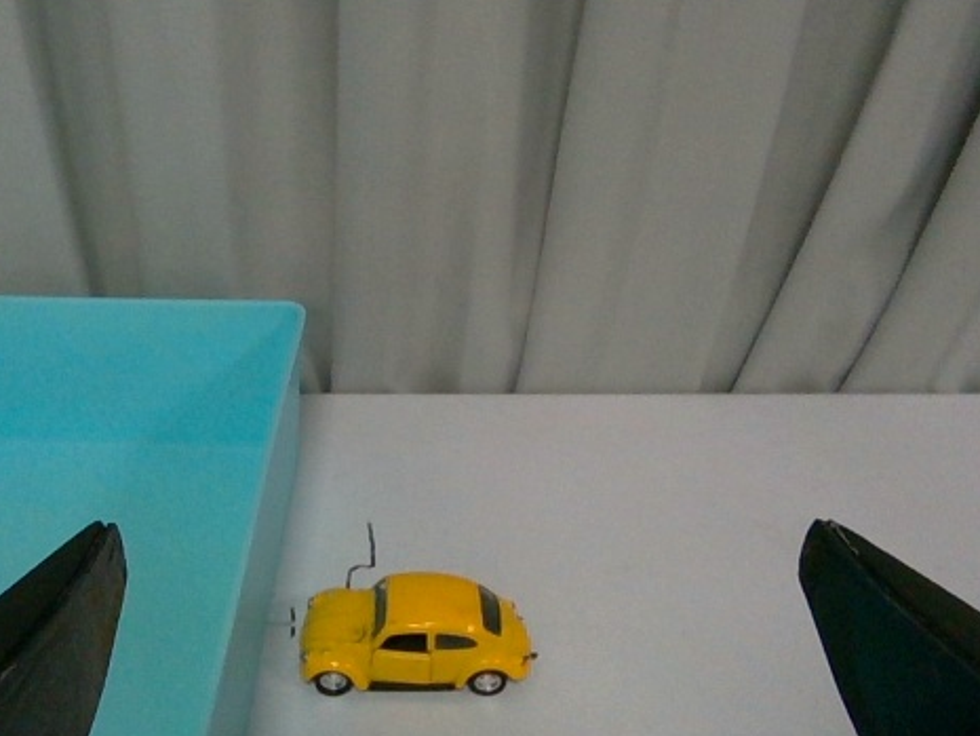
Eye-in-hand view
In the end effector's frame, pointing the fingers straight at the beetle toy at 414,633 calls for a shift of 1 centimeter right and 22 centimeters down.
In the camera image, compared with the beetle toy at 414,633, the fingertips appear higher.
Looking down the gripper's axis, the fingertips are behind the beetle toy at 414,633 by 18 centimeters.
